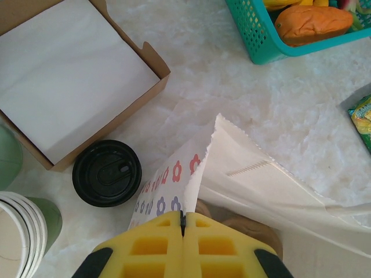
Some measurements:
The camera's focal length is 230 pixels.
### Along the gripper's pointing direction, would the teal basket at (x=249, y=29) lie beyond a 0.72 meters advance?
no

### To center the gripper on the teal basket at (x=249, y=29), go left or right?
right

